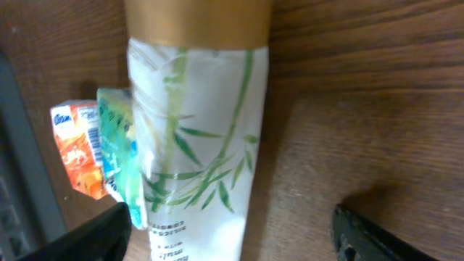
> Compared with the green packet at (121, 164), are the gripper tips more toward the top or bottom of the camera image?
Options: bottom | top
bottom
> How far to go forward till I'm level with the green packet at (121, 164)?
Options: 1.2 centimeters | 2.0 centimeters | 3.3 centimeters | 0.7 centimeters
3.3 centimeters
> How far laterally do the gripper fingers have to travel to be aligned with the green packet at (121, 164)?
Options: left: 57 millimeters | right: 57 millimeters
left: 57 millimeters
